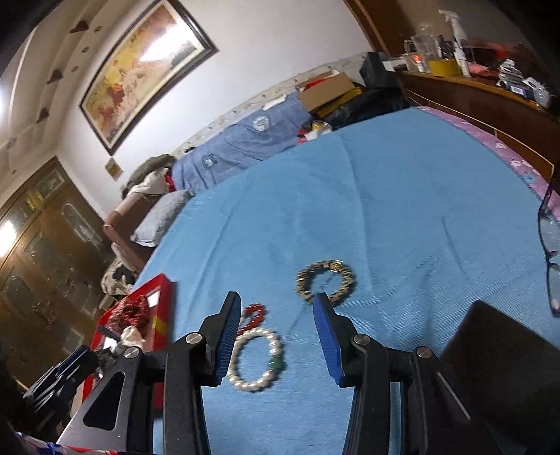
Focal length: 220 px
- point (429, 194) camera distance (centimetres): 22.8
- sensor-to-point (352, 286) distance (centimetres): 20.7
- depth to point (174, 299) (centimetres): 35.3
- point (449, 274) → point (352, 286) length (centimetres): 10.3
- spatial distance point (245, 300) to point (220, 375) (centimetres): 20.5
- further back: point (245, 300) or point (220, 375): point (245, 300)
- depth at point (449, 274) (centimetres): 15.3
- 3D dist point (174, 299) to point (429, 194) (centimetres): 44.5
